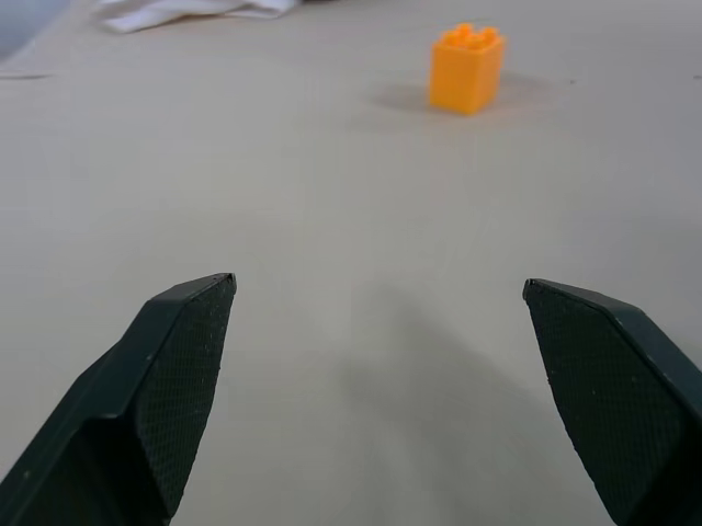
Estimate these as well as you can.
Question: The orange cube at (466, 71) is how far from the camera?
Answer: It's roughly 0.238m from the lens.

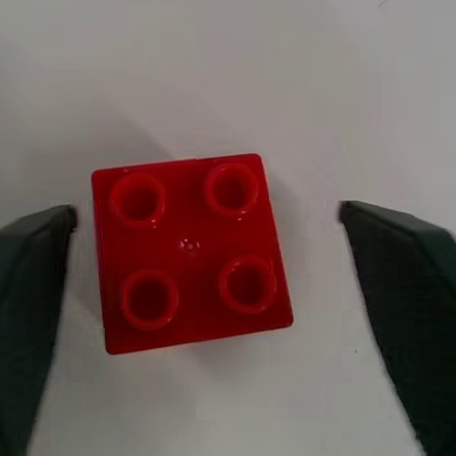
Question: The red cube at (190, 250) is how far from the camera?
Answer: It's roughly 0.088m from the lens.

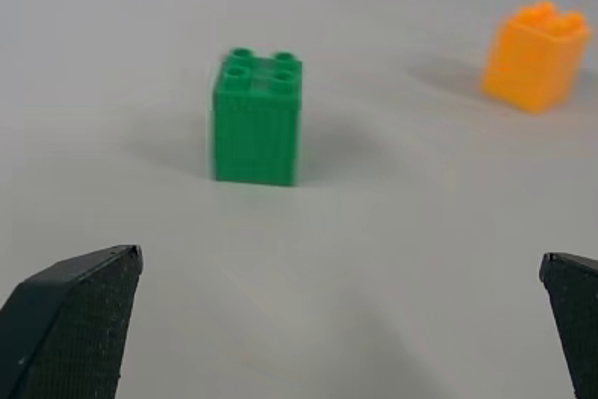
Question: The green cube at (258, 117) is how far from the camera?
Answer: It's roughly 0.204m from the lens.

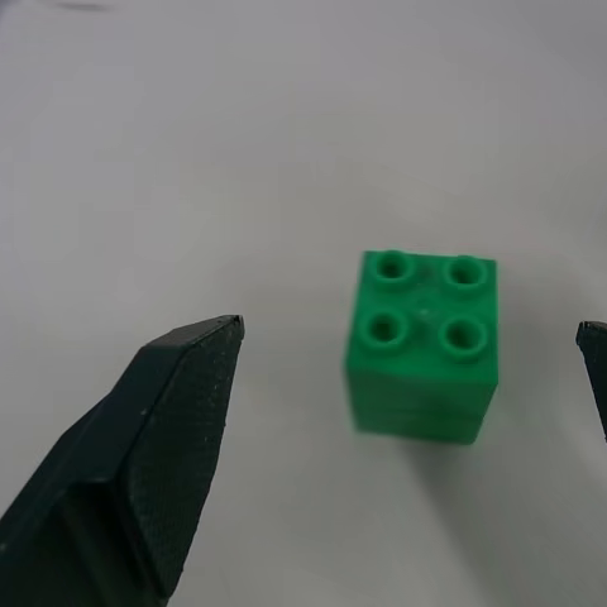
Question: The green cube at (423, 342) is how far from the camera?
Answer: It's roughly 0.103m from the lens.

